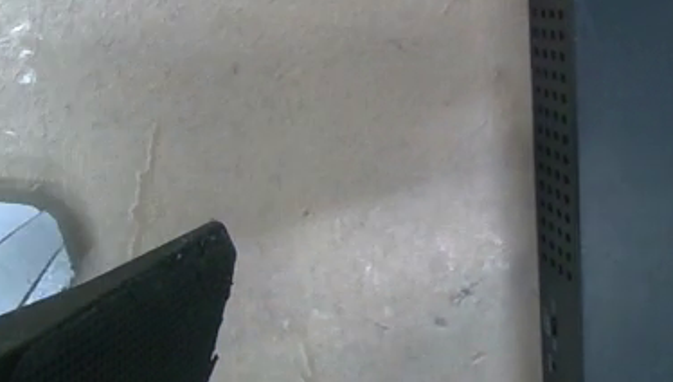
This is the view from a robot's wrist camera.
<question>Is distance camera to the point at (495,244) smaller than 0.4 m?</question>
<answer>Yes</answer>
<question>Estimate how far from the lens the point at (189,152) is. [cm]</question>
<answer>18.7 cm</answer>
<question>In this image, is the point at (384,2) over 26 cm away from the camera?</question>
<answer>No</answer>
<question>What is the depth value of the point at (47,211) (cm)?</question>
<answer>18.5 cm</answer>
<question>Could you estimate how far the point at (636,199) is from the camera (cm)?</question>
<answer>18.1 cm</answer>
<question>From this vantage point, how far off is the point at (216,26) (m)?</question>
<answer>0.181 m</answer>
